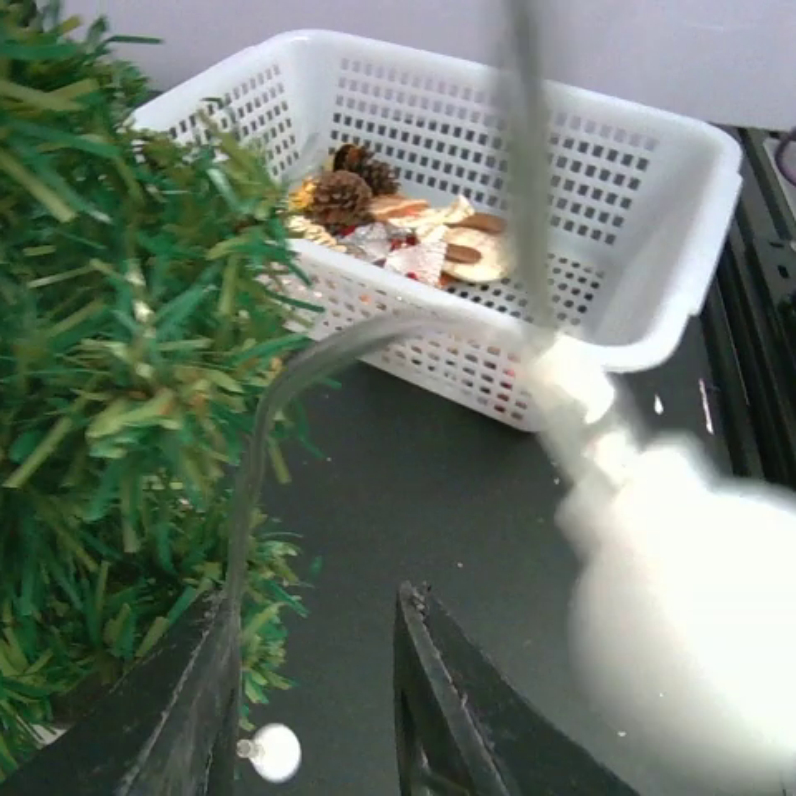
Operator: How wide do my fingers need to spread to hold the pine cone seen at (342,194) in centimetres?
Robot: approx. 4.3 centimeters
